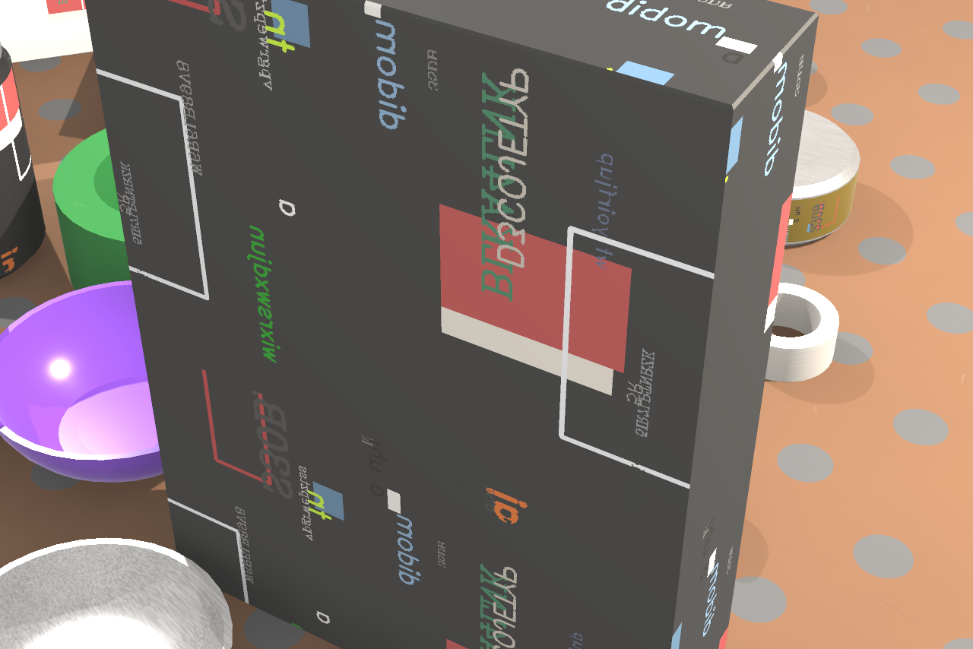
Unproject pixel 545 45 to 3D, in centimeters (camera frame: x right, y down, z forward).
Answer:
(1.5, -6.9, 39.8)

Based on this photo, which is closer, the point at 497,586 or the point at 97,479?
the point at 497,586

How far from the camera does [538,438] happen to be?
0.474 metres

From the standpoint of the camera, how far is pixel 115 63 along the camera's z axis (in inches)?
18.85

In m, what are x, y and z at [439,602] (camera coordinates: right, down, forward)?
(-0.016, 0.094, 0.545)

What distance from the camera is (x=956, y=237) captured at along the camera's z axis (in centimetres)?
80.0

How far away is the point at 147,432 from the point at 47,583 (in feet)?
0.315

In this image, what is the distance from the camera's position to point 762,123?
1.313ft

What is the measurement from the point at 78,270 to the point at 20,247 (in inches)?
1.56

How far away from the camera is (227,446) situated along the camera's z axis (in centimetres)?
55.9

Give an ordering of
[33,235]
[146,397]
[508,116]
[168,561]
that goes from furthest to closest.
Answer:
[33,235] > [146,397] > [168,561] > [508,116]

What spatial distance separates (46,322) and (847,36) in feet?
1.684

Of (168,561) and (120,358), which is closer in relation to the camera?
(168,561)

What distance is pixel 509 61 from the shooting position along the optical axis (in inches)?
15.83

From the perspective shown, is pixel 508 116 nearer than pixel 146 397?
Yes

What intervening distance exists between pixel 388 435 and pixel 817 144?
37.2 cm

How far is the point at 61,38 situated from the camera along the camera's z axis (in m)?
0.930

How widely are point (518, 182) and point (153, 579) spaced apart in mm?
260

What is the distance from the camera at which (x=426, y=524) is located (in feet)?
1.721

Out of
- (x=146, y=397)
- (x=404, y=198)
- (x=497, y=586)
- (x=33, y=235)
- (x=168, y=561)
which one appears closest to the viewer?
(x=404, y=198)

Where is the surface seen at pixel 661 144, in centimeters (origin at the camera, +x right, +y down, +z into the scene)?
(4.3, -4.4, 39.2)

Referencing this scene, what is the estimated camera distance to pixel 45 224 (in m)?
0.805

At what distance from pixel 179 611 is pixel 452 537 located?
131mm
